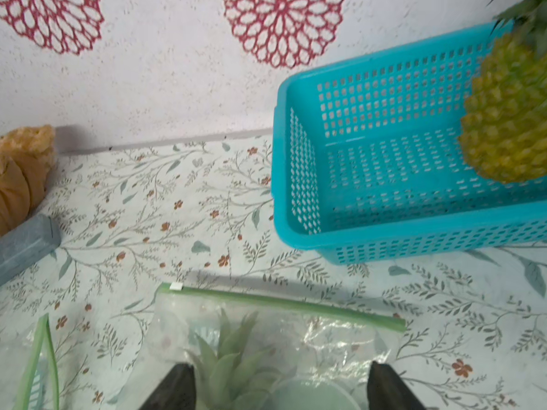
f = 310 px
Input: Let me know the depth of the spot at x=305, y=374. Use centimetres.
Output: 30.3 cm or so.
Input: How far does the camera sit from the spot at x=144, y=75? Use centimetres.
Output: Approximately 56.0 cm.
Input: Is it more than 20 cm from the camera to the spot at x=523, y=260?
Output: yes
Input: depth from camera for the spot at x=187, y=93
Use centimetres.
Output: Roughly 57.1 cm from the viewpoint.
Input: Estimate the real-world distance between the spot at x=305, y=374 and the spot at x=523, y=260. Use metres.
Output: About 0.245 m.
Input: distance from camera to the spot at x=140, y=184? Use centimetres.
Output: Estimated at 56.7 cm.
